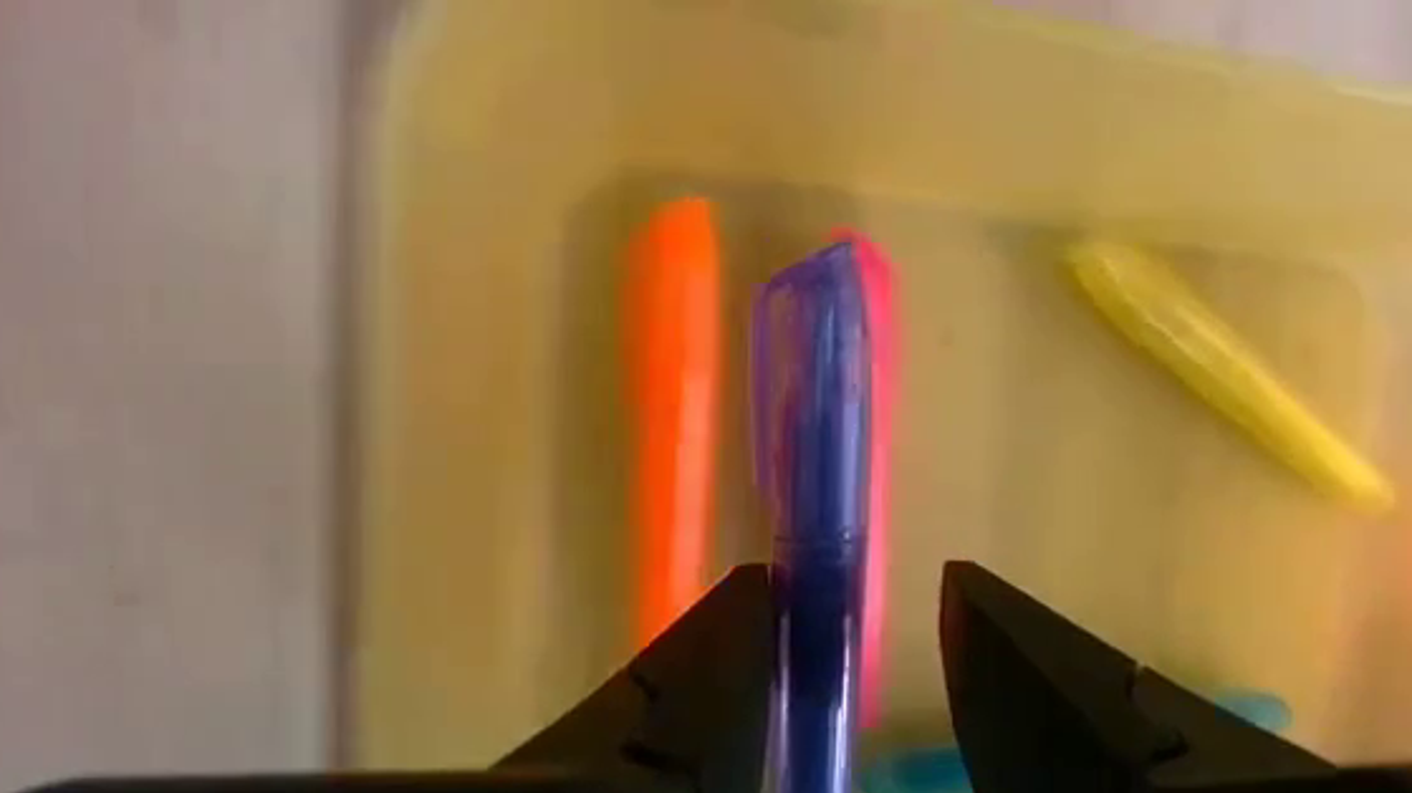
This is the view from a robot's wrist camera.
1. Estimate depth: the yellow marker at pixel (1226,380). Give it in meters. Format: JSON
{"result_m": 0.156}
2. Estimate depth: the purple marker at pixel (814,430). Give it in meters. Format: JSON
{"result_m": 0.112}
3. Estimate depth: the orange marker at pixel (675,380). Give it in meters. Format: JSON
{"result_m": 0.138}
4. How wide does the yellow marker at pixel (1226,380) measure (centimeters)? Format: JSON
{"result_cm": 1.4}
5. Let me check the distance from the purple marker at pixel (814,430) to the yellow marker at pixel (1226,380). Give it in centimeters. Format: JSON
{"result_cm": 9.2}
